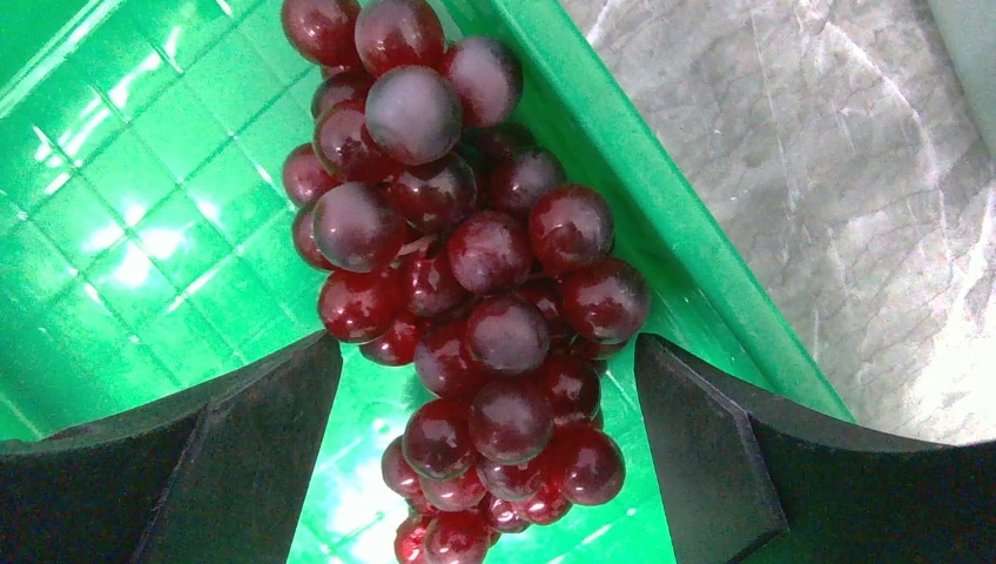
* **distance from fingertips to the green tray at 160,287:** 5.0 inches.
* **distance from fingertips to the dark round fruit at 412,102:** 2.9 inches.
